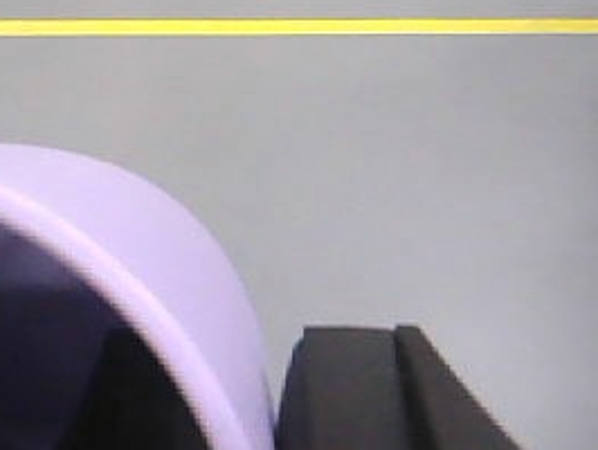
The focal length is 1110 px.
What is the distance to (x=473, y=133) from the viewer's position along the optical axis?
2.026 m

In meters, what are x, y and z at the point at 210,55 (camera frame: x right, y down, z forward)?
(-0.177, -0.338, 2.178)

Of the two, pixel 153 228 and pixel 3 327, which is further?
pixel 3 327

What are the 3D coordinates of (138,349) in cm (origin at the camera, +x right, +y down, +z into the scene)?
(-1.6, 1.2, 11.0)

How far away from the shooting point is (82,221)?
0.313ft

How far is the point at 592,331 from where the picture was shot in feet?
5.541

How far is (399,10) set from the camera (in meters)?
2.340

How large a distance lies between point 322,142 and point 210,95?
0.814ft

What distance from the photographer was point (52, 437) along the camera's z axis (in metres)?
0.191

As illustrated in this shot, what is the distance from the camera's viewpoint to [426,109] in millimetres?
2076

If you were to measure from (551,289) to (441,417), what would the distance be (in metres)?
1.695

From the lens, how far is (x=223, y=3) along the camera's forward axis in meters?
2.335

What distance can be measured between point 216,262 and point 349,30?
2191 mm

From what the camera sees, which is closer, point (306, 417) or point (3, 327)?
point (306, 417)

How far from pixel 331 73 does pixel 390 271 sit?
0.540 m

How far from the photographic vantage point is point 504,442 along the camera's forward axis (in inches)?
3.73

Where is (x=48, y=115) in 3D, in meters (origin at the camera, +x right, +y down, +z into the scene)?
(-0.462, -0.201, 2.016)

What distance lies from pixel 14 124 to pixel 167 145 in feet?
0.939

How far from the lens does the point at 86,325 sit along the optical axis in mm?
189
